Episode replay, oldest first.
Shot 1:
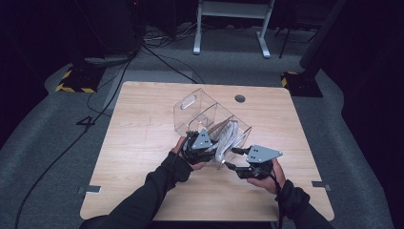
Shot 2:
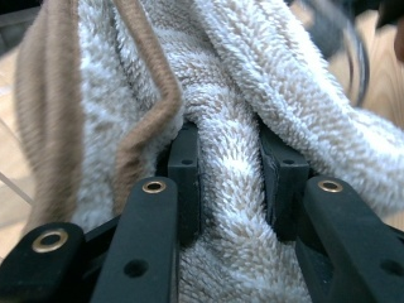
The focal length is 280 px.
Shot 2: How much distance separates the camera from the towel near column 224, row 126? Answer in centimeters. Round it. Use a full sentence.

The z-distance from the camera to the towel near column 224, row 126 is 9 cm.

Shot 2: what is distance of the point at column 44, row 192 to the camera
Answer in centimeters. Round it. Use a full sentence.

The distance from the camera to the point at column 44, row 192 comes out to 8 cm.

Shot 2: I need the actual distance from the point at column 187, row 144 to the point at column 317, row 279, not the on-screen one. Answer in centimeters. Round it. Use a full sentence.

The segment joining the point at column 187, row 144 and the point at column 317, row 279 has a length of 5 cm.

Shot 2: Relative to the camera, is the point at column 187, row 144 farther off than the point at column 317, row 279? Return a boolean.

true

